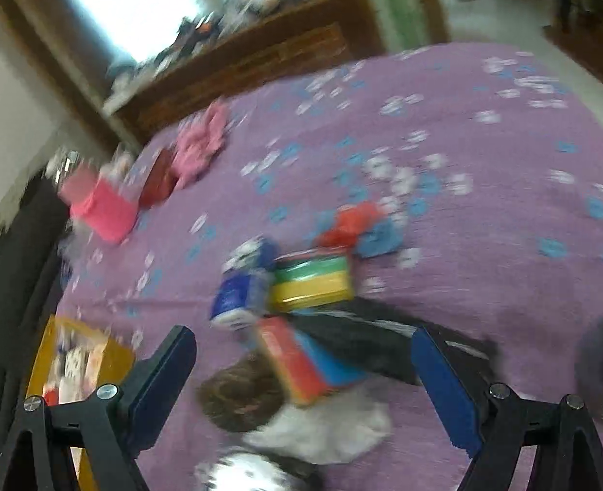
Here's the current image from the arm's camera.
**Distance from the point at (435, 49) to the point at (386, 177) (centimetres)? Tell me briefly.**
I'd say 32.7 centimeters.

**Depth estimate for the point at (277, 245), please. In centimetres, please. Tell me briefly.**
28.7 centimeters from the camera.

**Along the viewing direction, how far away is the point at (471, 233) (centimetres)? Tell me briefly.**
The depth is 21.2 centimeters.

